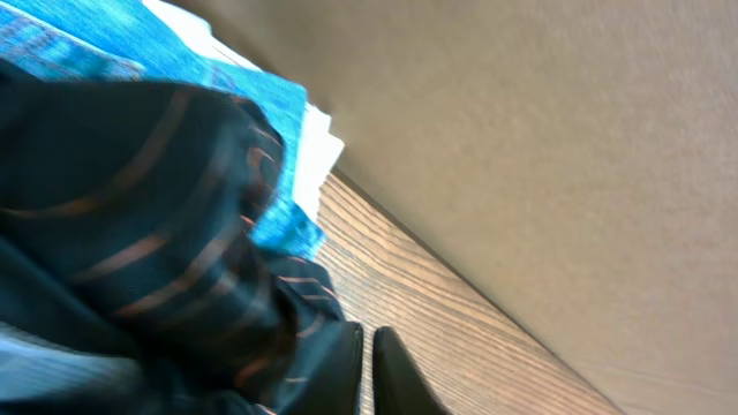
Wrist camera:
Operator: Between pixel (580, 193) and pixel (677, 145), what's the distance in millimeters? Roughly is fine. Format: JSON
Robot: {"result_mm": 55}
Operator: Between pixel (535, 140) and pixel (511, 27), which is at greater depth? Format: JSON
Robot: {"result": "pixel (535, 140)"}
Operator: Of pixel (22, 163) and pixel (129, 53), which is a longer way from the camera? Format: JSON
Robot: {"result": "pixel (129, 53)"}
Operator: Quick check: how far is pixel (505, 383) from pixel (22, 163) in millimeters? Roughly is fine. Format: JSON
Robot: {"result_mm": 429}
